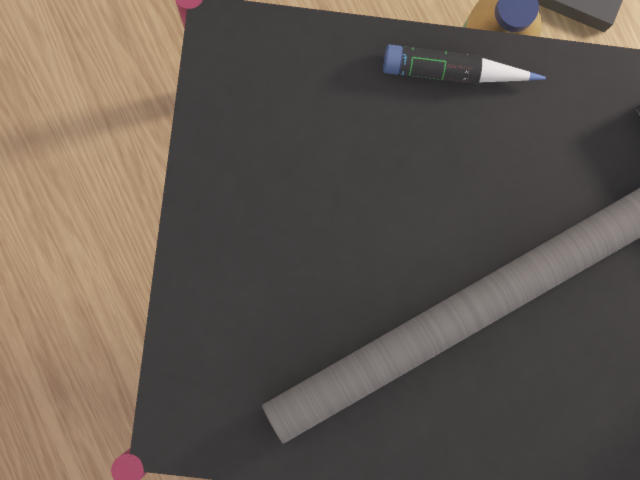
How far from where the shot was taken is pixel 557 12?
899 millimetres

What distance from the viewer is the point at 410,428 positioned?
604 millimetres

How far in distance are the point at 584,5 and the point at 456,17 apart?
0.108 meters

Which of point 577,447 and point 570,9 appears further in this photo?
point 570,9

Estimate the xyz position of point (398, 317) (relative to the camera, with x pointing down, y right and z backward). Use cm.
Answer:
(4.6, 4.6, -60.9)

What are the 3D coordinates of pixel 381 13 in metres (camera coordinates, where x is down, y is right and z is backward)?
(-0.195, 0.053, -0.894)

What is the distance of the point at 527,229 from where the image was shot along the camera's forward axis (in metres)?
0.617

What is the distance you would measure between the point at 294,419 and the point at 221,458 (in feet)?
0.179

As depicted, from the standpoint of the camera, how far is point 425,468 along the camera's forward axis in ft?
1.977

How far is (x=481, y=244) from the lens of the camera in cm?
61.5

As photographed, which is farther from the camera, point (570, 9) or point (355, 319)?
point (570, 9)

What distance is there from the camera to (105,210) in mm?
871

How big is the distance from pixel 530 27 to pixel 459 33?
0.171 m

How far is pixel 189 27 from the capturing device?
24.39 inches

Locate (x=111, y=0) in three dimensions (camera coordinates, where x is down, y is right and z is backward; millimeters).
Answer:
(-205, -178, -886)

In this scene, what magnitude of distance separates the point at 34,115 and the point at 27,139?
0.070 ft

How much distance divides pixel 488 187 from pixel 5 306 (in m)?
0.444

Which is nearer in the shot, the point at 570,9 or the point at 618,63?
the point at 618,63

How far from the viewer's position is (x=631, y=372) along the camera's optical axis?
0.612m

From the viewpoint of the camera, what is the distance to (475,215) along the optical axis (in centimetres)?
61.6

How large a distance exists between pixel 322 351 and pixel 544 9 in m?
0.440
